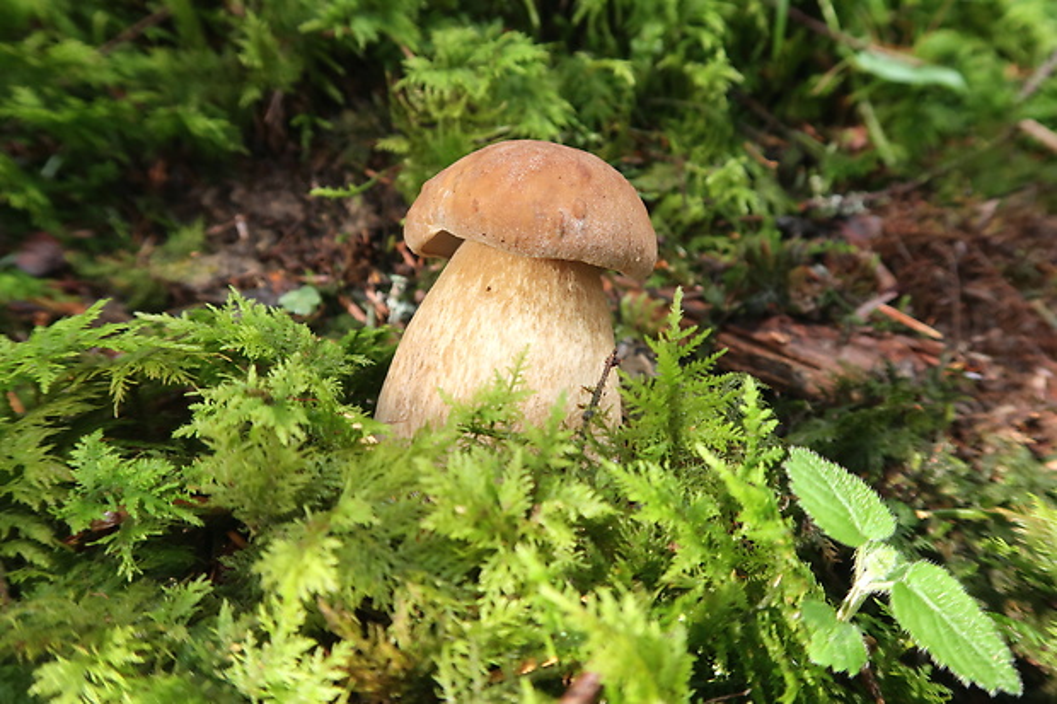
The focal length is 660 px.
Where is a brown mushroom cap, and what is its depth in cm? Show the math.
Location: (536, 208)
Endpoints: (418, 196), (648, 220)
Span in the image = √((648 - 418)² + (220 - 196)²) = 231 px
Physical span ≈ 7.0 cm
Distance from the camera = focal length × physical span / span in the image = 660 × 7.0 / 231 = 20.0 cm
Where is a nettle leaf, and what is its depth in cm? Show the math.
Location: (953, 628)
Endpoints: (902, 577), (1015, 692)
Span in the image = √((1015 - 902)² + (692 - 577)²) = 161 px
Physical span ≈ 3.5 cm
Distance from the camera = focal length × physical span / span in the image = 660 × 3.5 / 161 = 14.3 cm
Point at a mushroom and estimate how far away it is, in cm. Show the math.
Location: (519, 283)
Endpoints: (410, 433), (587, 154)
Span in the image = √((587 - 410)² + (433 - 154)²) = 330 px
Physical span ≈ 10.8 cm
Distance from the camera = focal length × physical span / span in the image = 660 × 10.8 / 330 = 21.6 cm
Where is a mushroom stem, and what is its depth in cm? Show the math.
Location: (500, 333)
Endpoints: (391, 367), (609, 312)
Span in the image = √((609 - 391)² + (367 - 312)²) = 225 px
Physical span ≈ 7.5 cm
Distance from the camera = focal length × physical span / span in the image = 660 × 7.5 / 225 = 22.0 cm
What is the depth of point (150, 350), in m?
0.195
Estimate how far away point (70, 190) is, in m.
0.305
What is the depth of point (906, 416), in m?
0.240
